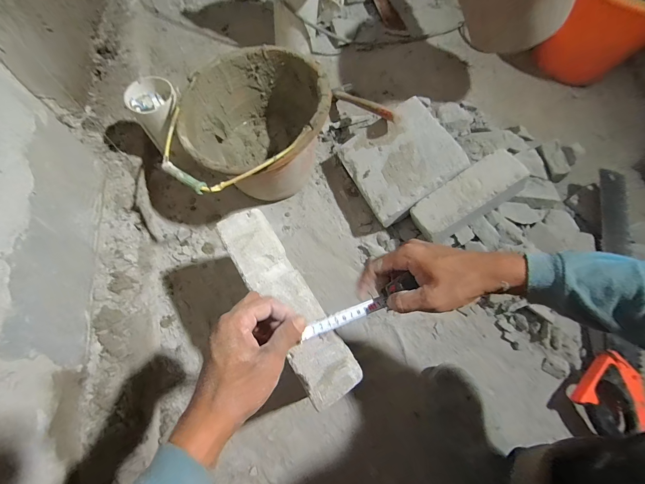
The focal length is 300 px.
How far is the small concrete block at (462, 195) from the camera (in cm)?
55.6
